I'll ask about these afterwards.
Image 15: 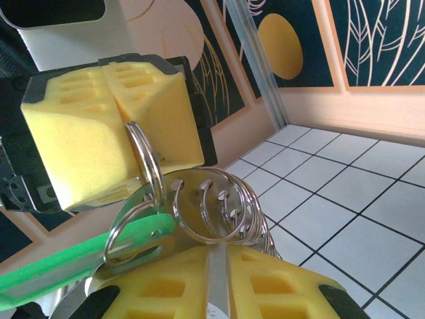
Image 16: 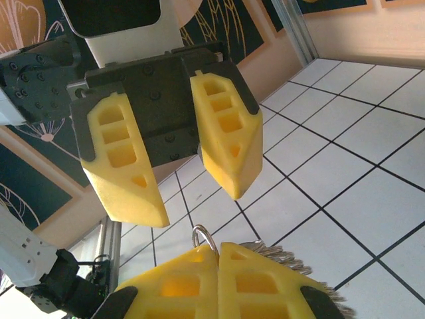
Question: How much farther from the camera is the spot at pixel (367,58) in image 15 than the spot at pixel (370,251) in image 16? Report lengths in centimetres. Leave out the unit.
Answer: 21.1

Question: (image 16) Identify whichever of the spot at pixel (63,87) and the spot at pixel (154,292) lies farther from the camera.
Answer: spot at pixel (63,87)

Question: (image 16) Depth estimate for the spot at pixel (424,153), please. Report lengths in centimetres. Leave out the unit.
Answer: 34.6

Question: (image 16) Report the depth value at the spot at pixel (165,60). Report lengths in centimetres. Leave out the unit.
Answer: 14.2

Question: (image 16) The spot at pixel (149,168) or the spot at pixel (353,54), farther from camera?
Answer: spot at pixel (353,54)

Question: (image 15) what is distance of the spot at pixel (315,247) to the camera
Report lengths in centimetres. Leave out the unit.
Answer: 41.9

